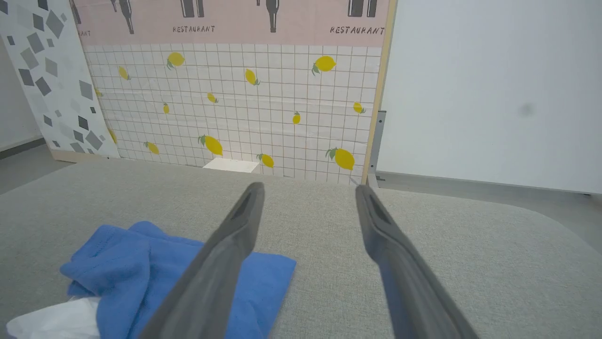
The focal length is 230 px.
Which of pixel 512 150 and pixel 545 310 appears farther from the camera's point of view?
pixel 512 150

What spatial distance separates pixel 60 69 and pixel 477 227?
1546 mm

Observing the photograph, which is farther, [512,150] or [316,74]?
[512,150]

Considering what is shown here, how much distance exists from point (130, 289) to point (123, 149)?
116.8cm

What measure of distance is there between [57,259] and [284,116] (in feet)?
2.28

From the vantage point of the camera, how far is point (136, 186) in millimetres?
408

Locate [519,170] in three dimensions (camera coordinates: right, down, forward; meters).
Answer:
(0.882, 0.006, 0.895)

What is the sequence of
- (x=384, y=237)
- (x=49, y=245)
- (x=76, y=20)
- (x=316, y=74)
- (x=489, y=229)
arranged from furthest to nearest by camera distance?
1. (x=76, y=20)
2. (x=316, y=74)
3. (x=489, y=229)
4. (x=49, y=245)
5. (x=384, y=237)

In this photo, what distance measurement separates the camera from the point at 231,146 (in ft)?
3.12

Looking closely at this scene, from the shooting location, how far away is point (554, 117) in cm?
78.9

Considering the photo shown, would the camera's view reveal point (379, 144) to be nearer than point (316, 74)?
No

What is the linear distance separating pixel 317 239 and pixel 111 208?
1.041ft

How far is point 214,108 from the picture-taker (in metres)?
0.89

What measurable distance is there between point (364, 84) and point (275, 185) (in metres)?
0.50

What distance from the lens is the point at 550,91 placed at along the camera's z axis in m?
0.76

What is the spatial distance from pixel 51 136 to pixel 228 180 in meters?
1.40

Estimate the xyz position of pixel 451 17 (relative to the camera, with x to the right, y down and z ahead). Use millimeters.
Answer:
(502, -501, 736)

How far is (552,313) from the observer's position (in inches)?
8.57

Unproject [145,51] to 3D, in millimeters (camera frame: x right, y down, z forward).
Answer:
(-579, -441, 847)

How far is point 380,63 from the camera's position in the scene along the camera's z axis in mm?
699

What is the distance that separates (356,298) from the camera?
0.756 ft

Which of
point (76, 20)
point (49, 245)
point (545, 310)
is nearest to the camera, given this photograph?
point (545, 310)

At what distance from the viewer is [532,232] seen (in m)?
0.33
